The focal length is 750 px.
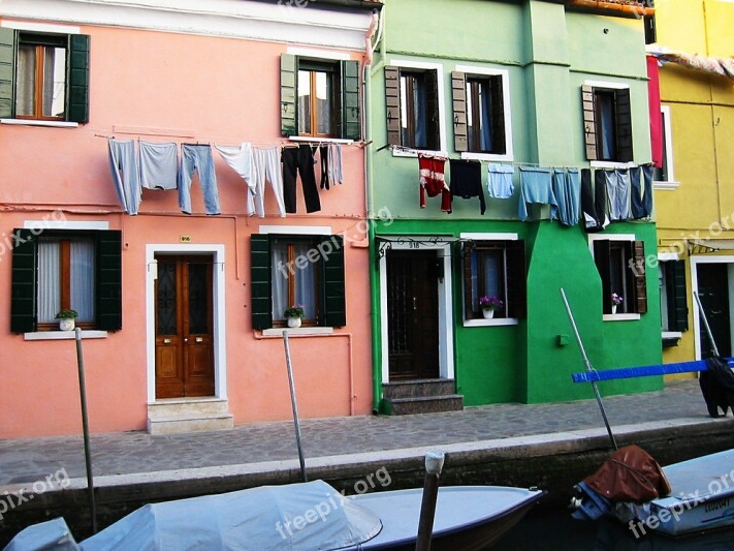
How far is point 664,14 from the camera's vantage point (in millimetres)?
16347

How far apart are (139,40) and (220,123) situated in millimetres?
1706

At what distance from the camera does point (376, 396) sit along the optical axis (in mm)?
12541

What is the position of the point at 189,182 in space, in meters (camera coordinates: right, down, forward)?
(-2.66, -1.39, 11.22)

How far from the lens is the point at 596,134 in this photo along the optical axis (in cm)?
1463

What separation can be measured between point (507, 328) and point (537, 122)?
3.77 meters

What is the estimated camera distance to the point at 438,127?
13.3 metres

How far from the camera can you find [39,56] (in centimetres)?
1113

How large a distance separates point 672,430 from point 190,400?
710 cm

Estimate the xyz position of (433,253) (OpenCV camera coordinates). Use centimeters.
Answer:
(119, -39, 1353)

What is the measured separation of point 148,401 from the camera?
11171 millimetres

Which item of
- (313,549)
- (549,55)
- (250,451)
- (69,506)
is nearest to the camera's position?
(313,549)

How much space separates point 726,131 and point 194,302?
12.3m

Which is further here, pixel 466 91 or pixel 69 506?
pixel 466 91

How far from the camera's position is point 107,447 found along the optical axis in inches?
394

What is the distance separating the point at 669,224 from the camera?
634 inches

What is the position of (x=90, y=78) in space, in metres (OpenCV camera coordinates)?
(-4.14, -2.95, 11.20)

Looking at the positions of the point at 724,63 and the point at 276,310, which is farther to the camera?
the point at 724,63

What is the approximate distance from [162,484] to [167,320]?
4139 millimetres

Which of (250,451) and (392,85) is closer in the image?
(250,451)

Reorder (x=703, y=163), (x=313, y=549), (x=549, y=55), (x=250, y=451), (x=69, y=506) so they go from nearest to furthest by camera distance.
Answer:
(x=313, y=549), (x=69, y=506), (x=250, y=451), (x=549, y=55), (x=703, y=163)

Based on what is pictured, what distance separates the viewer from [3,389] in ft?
34.4

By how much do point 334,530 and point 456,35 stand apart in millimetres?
9897
